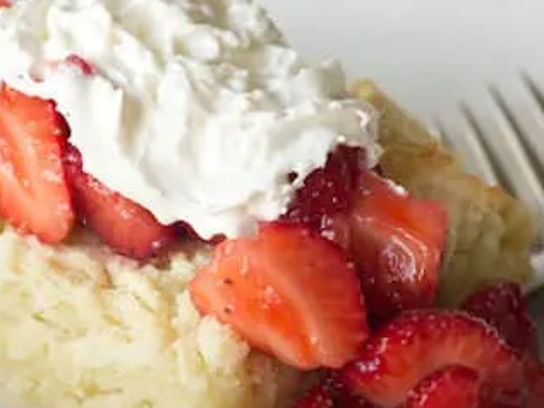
Query: Can you estimate how long the strawberry located at column 429, row 355 is?
Result: Roughly 0.034 m.
Query: From the camera, how far is the strawberry located at column 429, row 355?
Result: Looks like 0.715 m.
